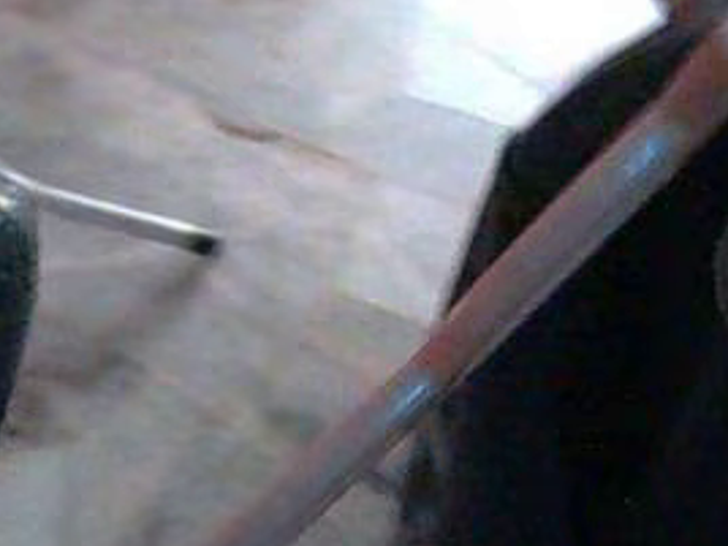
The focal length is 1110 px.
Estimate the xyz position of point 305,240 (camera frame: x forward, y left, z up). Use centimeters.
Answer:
(108.3, 5.8, 3.3)

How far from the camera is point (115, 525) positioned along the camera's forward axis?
2.986 feet

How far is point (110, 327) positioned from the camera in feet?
3.36

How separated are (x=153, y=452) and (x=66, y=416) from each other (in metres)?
0.09

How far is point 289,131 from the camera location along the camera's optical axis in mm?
1178

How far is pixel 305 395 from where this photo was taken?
97.5 centimetres

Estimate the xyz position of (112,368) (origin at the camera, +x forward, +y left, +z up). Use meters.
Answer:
(0.996, 0.227, -0.084)

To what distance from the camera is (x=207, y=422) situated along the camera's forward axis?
963 mm

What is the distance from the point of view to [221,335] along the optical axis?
1014 millimetres

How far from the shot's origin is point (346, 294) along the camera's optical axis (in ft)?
3.41

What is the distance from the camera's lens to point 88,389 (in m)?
0.98
